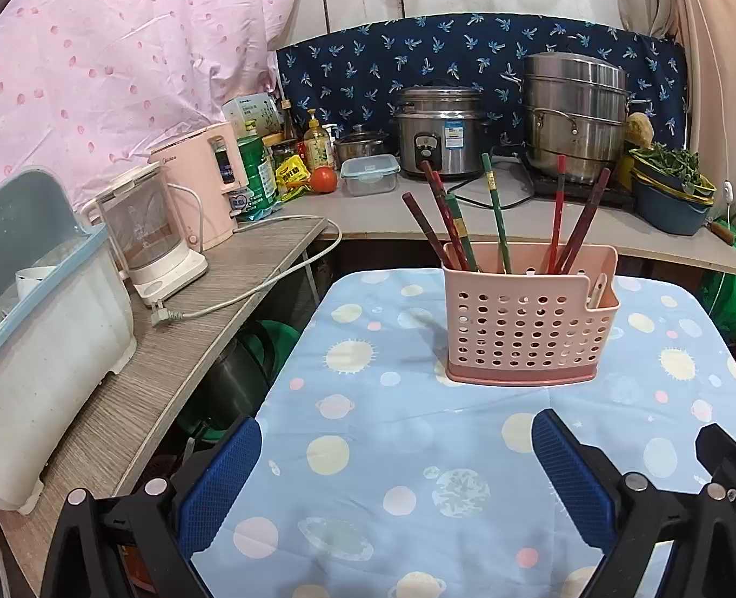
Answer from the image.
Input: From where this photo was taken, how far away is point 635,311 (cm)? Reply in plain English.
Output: Around 39.2 cm.
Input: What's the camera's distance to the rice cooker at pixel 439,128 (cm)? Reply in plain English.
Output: The rice cooker at pixel 439,128 sits about 75.2 cm away.
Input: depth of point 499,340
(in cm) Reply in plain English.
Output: 31.8 cm, roughly.
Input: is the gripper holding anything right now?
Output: No, there's nothing between its jaws.
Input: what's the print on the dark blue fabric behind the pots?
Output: small light blue leaf- or bird-like shapes
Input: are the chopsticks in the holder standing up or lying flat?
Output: They're standing up, leaning at different angles.
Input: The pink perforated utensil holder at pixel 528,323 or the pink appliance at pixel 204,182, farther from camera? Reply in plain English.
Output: The farther one is the pink appliance.
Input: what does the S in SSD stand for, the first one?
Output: solid
